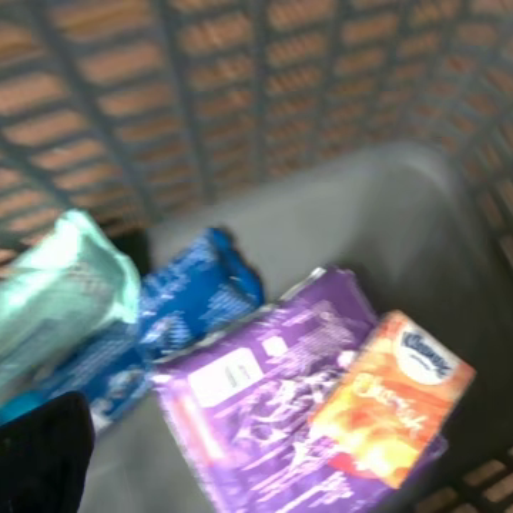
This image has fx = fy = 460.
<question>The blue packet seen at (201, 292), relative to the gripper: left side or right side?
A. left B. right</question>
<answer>A</answer>
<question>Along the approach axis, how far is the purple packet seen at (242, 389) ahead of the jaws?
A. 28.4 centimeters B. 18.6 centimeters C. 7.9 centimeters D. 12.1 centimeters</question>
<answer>D</answer>
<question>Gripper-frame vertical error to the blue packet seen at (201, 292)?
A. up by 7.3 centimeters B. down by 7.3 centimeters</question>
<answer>B</answer>
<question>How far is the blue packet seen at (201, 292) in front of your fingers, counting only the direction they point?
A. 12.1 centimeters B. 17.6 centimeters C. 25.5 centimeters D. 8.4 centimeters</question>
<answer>B</answer>
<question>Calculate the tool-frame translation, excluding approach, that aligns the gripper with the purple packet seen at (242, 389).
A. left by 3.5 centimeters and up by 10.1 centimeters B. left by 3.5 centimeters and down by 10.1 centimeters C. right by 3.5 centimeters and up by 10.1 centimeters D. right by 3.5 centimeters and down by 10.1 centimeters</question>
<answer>B</answer>
